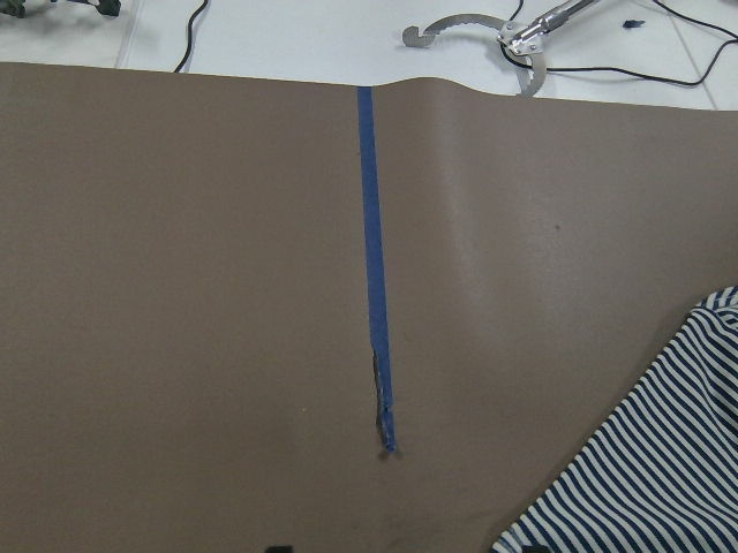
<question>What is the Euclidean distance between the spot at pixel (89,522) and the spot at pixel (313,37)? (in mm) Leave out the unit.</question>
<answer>488</answer>
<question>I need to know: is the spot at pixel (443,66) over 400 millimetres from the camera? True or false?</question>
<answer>True.</answer>
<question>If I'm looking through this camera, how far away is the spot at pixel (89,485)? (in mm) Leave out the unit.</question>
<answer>241</answer>
